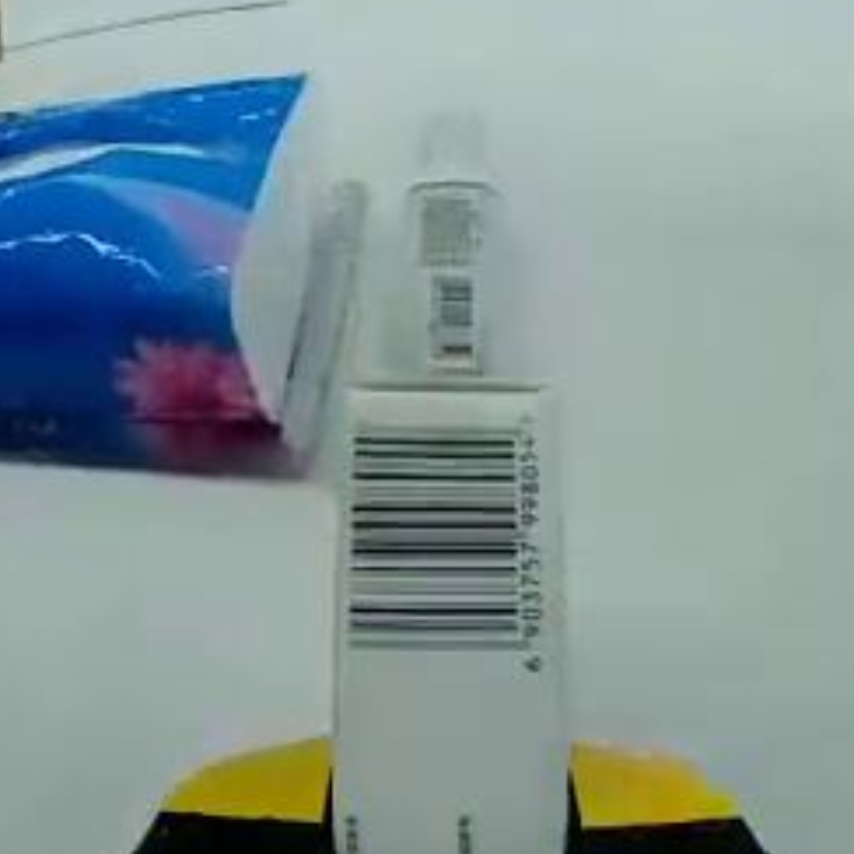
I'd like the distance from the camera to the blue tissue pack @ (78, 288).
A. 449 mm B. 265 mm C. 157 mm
C
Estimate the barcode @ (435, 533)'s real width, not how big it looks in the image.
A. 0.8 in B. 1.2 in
A
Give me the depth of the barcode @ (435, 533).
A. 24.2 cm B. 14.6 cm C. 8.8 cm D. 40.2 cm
C
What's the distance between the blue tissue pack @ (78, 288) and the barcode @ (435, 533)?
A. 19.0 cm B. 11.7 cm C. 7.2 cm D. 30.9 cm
B
